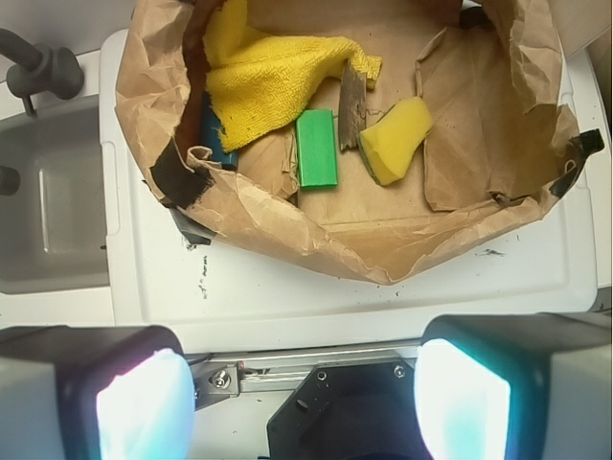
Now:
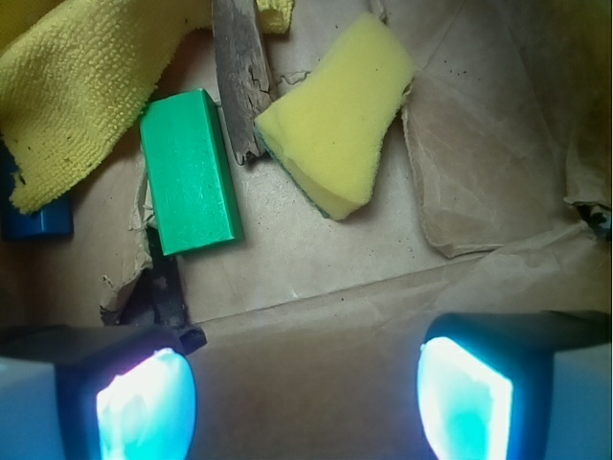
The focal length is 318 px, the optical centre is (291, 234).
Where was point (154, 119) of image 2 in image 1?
[305, 119]
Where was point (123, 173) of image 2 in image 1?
[274, 141]
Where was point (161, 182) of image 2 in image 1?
[305, 151]
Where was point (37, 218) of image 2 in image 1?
[228, 155]
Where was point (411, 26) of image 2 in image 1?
[433, 99]
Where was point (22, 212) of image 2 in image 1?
[225, 150]
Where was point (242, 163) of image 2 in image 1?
[342, 149]
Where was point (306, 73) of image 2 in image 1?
[379, 111]
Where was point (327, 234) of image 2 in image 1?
[377, 191]
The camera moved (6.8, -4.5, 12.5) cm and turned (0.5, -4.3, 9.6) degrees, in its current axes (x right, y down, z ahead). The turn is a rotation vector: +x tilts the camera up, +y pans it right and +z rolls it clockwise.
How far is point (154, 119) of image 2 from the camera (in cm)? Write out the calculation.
Match in image 1: (305, 119)
Lens distortion: small
Without the rotation = (305, 119) rotated by (-0.5, 4.3, -9.6) degrees = (310, 119)
Shift in x = 310 - 154 = 156 px
Pixels from centre = 310 - 291 = 19 px
Depth = (focal length * move right - pixels from centre * move ahead) / shift = (318 * 6.8 - 19 * 12.5) / 156 = (2162.4 - 237.5) / 156 = 1924.9 / 156 = 12.3 cm
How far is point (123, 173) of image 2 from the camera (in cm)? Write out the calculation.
Match in image 1: (274, 141)
Lens distortion: small
Without the rotation = (274, 141) rotated by (-0.5, 4.3, -9.6) degrees = (283, 146)
Shift in x = 283 - 123 = 160 px
Pixels from centre = 283 - 291 = -8 px
Depth = (focal length * move right - pixels from centre * move ahead) / shift = (318 * 6.8 - (-8) * 12.5) / 160 = (2162.4 - (-100)) / 160 = 2262.4 / 160 = 14.1 cm
